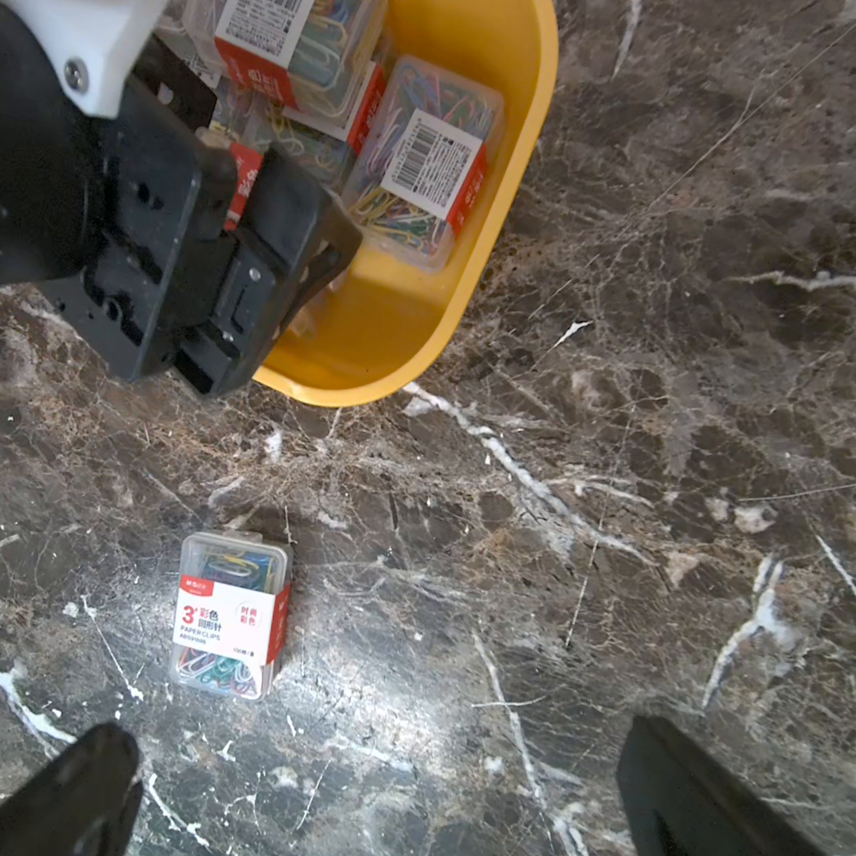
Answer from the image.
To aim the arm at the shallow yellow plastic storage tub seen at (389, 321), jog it 0.3cm right and 3.1cm up.
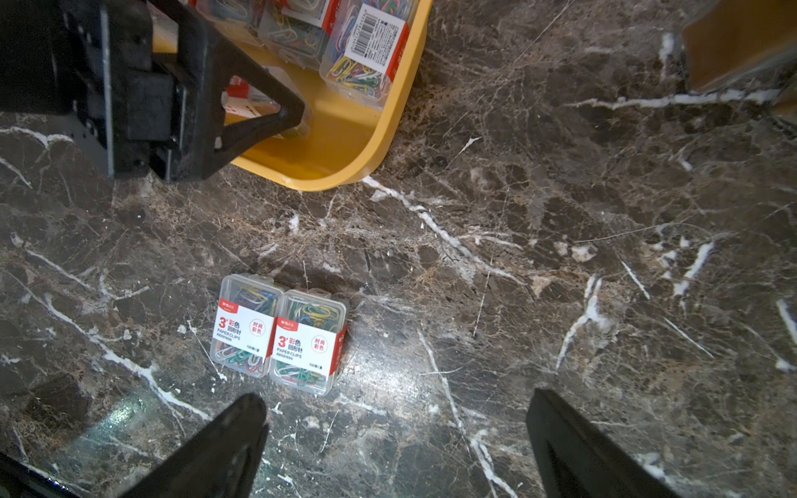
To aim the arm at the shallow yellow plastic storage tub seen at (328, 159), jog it 5.6cm left and 4.7cm up.
